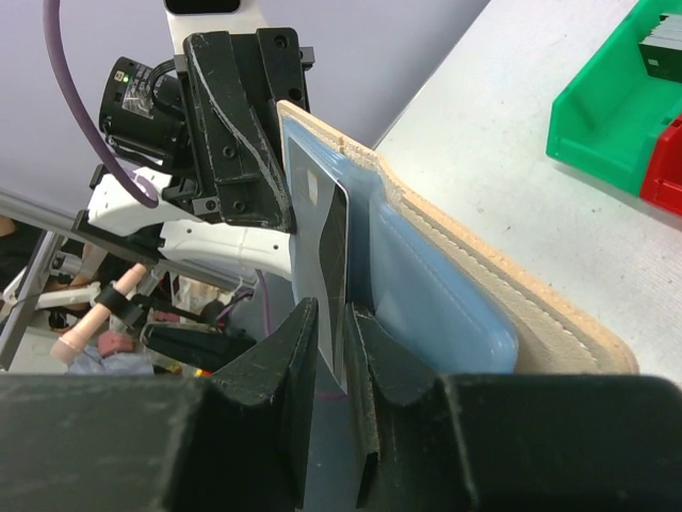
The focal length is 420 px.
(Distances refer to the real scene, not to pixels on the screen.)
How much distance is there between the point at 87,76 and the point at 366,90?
0.445 meters

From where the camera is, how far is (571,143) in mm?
463

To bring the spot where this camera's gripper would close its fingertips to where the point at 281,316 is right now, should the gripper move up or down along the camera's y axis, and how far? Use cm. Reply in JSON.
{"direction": "down", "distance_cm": 10.0}

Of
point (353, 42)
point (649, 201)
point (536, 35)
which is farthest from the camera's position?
point (353, 42)

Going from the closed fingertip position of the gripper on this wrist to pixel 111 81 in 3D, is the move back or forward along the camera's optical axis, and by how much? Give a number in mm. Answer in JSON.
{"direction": "forward", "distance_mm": 126}

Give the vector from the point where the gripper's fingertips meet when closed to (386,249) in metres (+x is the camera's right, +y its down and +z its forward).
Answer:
(0.017, -0.020, -0.027)

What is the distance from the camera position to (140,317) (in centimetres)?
87.2

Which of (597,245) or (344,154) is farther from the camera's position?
(597,245)

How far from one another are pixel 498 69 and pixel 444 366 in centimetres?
66.2

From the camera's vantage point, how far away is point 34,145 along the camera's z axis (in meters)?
0.623

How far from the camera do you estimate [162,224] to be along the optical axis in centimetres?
56.0

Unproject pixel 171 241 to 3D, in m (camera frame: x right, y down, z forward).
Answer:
(-0.225, -0.017, 0.562)

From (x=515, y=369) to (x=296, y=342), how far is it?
4.9cm

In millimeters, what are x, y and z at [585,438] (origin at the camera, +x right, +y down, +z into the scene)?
(18, 14, 31)

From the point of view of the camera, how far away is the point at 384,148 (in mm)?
780

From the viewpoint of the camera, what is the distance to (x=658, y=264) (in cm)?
40.5

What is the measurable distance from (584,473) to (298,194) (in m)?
0.154

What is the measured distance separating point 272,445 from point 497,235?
0.537 m

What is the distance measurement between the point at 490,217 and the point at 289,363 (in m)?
0.526

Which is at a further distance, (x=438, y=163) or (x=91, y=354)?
(x=91, y=354)

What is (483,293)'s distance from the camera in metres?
0.094

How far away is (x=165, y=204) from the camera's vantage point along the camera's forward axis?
421mm

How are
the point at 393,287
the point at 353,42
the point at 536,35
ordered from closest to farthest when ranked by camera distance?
the point at 393,287 < the point at 536,35 < the point at 353,42

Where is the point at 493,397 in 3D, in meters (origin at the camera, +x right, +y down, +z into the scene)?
(0.012, 0.011, 0.033)

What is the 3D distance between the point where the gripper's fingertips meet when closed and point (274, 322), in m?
0.694

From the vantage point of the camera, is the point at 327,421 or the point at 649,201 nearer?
the point at 649,201

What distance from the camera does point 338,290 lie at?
151 millimetres
